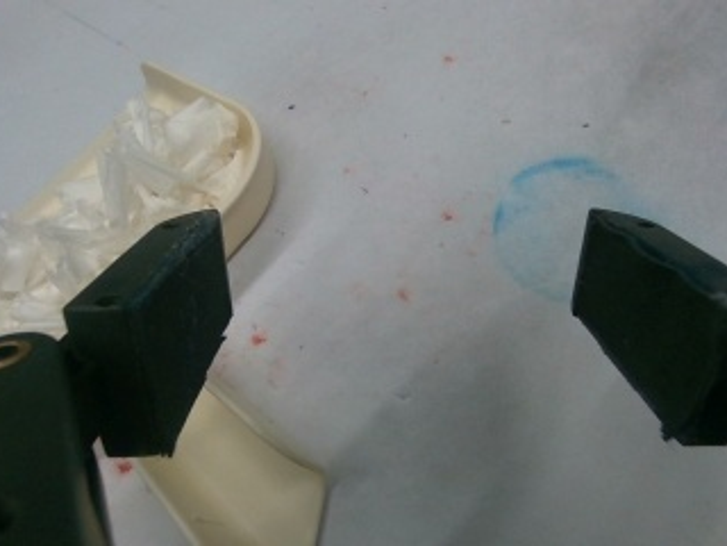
What's the straight distance from the shreds at (123, 194) over to the point at (473, 335)? -> 4.4 in
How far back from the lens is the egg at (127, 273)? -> not visible
